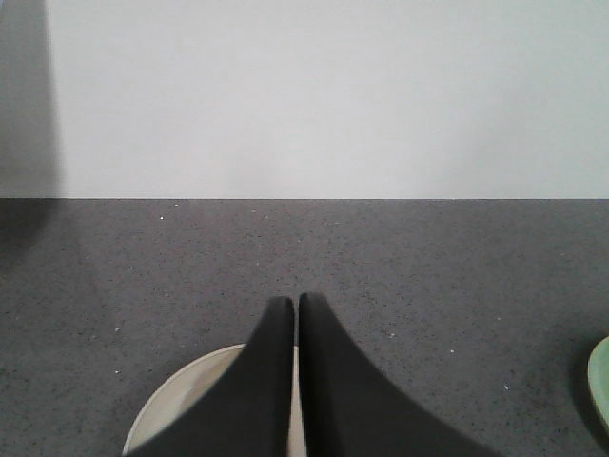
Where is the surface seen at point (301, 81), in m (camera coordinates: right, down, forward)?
(0.013, -0.168, 0.611)

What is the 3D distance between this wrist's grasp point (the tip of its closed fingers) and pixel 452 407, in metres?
0.34

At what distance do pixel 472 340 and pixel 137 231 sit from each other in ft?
1.39

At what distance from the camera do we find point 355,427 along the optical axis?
0.06 m

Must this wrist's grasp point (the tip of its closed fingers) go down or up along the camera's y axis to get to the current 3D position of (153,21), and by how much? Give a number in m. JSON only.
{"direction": "up", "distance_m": 0.255}

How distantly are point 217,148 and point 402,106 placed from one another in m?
0.26

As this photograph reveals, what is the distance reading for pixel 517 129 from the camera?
66.3cm

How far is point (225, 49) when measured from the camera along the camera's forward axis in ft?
1.92

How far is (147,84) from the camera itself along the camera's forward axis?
0.60 metres

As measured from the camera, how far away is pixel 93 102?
613 millimetres

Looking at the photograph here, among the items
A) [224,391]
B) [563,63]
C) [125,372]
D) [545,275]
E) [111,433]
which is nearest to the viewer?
[224,391]

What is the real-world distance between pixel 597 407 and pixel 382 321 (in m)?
0.19

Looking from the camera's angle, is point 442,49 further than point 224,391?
Yes

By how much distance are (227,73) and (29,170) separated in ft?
1.03

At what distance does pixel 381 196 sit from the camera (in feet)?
2.33

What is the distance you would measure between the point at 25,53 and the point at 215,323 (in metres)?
0.40

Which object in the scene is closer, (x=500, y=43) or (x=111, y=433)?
(x=111, y=433)

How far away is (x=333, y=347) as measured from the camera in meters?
0.09

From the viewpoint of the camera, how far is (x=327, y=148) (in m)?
0.67

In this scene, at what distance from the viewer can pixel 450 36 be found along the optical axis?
23.13 inches

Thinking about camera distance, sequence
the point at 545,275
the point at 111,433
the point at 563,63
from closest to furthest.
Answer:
the point at 111,433 < the point at 545,275 < the point at 563,63

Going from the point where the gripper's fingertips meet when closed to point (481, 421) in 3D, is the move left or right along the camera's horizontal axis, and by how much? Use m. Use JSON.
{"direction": "right", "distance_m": 0.158}

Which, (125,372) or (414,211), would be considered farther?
(414,211)

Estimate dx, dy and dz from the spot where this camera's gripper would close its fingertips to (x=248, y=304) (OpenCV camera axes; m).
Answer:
(-0.045, 0.070, 0.384)

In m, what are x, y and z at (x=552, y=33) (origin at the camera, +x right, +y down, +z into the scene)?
(0.328, -0.222, 0.591)

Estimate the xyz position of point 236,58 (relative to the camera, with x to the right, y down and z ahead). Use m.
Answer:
(-0.068, -0.191, 0.590)

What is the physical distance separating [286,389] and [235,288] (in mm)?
456
